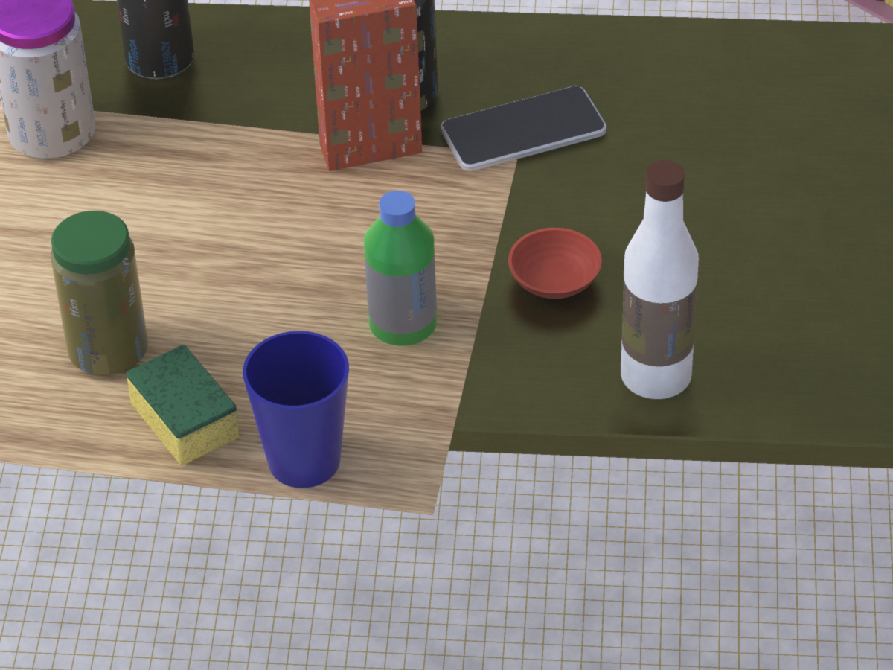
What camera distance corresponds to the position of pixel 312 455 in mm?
2225

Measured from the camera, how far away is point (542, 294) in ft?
7.809

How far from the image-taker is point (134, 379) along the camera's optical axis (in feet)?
7.528

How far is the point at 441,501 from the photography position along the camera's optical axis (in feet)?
11.174

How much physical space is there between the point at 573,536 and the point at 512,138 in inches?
36.78

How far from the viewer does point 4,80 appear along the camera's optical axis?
8.150 feet

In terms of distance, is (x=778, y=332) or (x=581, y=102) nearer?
(x=778, y=332)

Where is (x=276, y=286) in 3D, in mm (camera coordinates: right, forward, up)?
(-149, 2422, 42)

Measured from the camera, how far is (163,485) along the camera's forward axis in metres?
3.434

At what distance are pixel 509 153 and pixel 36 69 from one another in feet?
1.421

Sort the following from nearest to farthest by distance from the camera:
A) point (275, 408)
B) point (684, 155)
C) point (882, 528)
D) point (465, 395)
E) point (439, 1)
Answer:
1. point (275, 408)
2. point (465, 395)
3. point (684, 155)
4. point (882, 528)
5. point (439, 1)

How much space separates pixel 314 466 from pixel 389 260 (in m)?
0.189

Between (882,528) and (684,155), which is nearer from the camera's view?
(684,155)

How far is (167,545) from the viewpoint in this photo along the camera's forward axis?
3368 millimetres

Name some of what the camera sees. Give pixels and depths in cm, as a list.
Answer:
- jar (98,292): 227.4 cm
- cup (298,404): 227.6 cm

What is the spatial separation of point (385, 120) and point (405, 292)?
0.237 meters

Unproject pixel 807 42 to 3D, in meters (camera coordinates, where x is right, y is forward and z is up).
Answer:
(0.345, 2.634, 0.280)

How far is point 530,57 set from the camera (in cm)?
262.8
